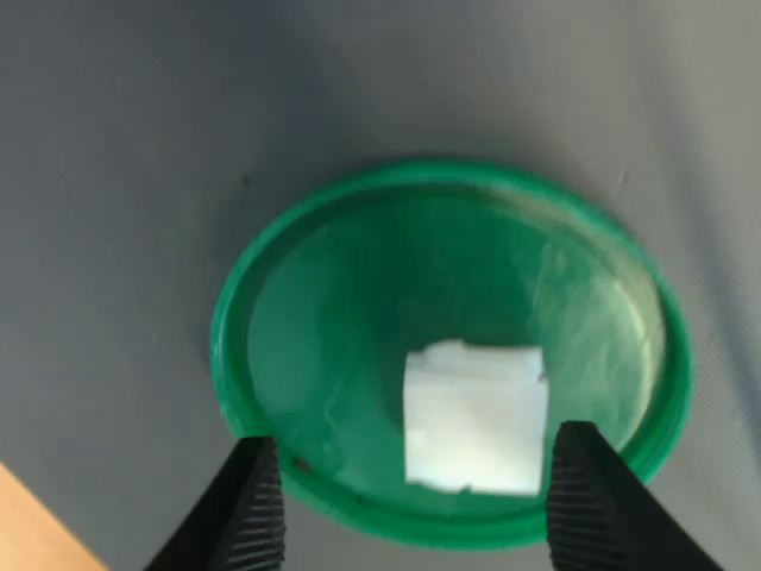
Question: After rotating the image 360 degrees, does the white terminal at 476,418 appear to the left of the green lid at 296,346?
Answer: No

Question: Going left to right through the image, is the white terminal at 476,418 the first of the green lid at 296,346 and the white terminal at 476,418 you would count?
Answer: No

